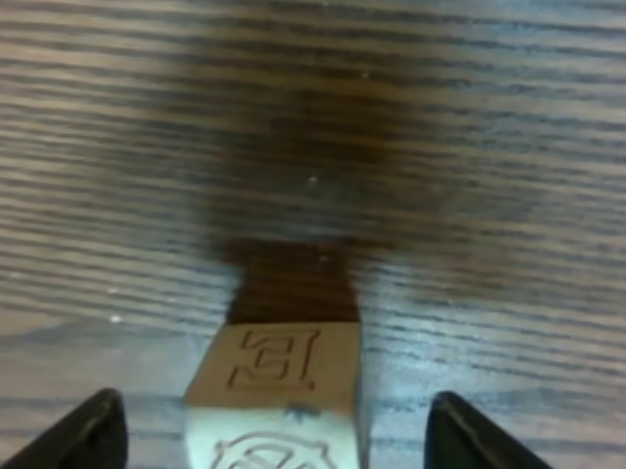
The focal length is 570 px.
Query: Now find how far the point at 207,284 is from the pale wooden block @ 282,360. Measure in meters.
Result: 0.028 meters
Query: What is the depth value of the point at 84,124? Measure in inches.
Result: 4.4 inches
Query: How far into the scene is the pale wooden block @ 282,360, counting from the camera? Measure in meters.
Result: 0.103 meters
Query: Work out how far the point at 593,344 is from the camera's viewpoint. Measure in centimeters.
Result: 11.7 centimeters
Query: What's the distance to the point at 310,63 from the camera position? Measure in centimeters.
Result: 10.4 centimeters
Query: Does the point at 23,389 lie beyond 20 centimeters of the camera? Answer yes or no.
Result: no
